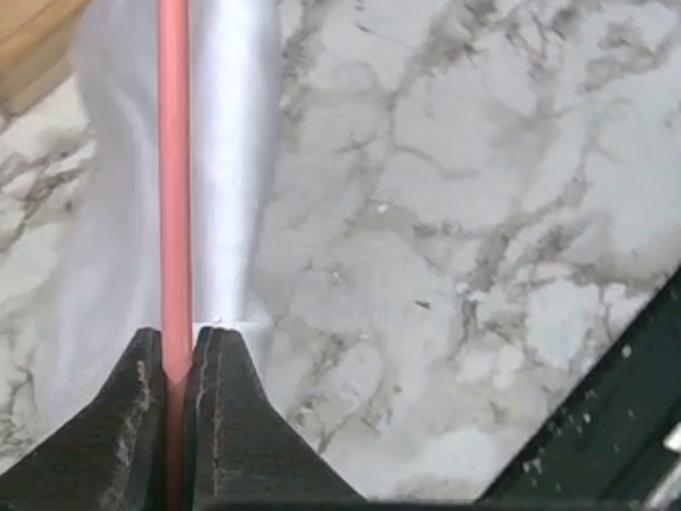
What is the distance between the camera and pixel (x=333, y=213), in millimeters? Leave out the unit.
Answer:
536
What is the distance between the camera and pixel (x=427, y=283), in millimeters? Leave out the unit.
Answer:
526
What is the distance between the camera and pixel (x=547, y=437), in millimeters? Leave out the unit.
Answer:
504
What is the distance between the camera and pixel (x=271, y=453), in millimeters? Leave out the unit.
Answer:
89
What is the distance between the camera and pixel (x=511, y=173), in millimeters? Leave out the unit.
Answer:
561
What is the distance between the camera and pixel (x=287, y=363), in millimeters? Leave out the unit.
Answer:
498
